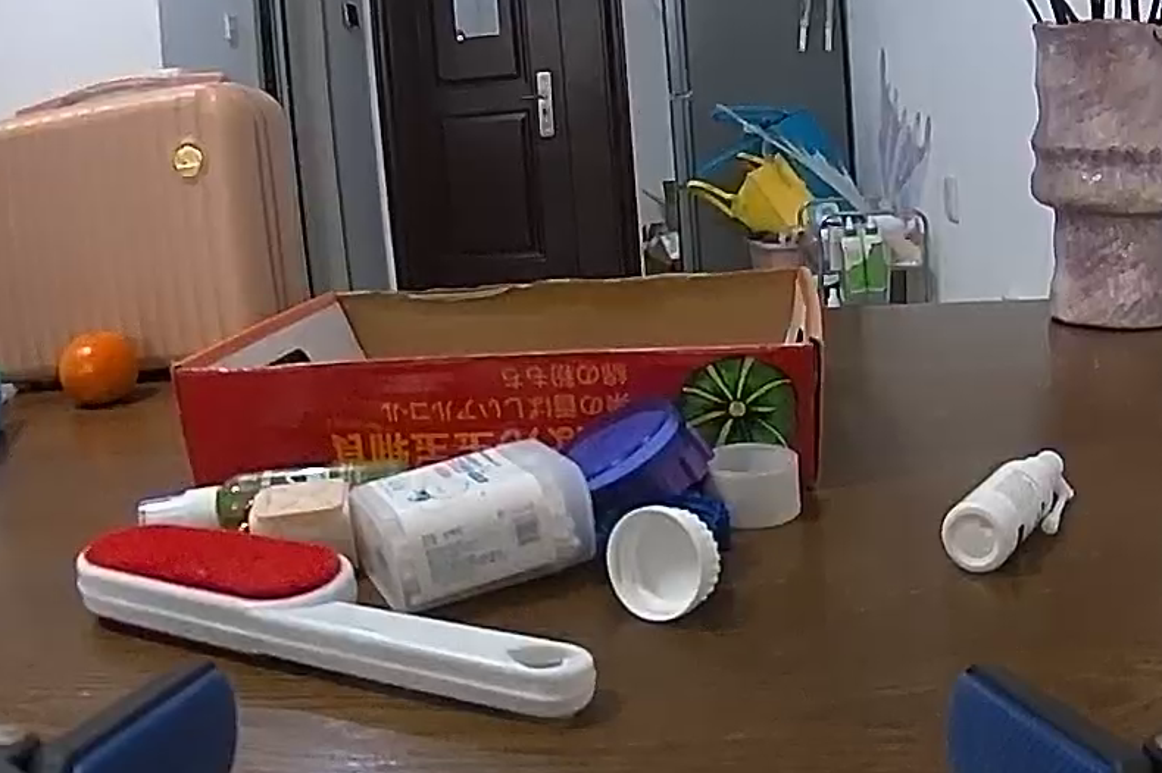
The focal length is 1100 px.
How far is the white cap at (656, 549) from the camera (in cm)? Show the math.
Physical size ≈ 4.2 cm
Endpoints: (636, 508), (688, 613)
Size in pixels = √((688 - 636)² + (613 - 508)²) = 117 px
Distance = focal length × physical size / size in pixels = 1100 × 4.2 / 117 = 39.5 cm
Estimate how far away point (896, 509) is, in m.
0.473
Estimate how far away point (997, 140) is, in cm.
177.9
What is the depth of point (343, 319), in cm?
74.6
